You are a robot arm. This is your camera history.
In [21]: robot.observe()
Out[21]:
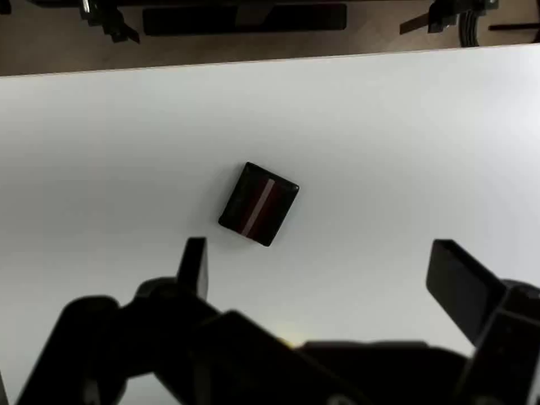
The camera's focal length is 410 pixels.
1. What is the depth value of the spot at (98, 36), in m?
1.228 m
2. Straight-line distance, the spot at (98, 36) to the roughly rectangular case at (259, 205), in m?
0.943 m
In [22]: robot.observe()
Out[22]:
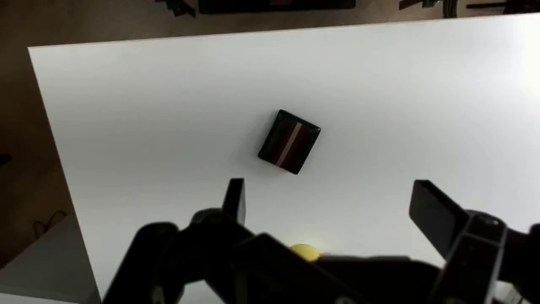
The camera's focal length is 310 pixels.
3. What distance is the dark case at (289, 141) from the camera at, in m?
0.594 m
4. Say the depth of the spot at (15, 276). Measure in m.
1.060 m
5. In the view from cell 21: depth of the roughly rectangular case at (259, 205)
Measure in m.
0.618 m
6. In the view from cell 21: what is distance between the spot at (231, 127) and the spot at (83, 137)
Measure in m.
0.217 m
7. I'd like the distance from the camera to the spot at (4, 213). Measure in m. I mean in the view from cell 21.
0.605 m
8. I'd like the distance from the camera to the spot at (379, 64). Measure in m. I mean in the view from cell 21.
0.608 m
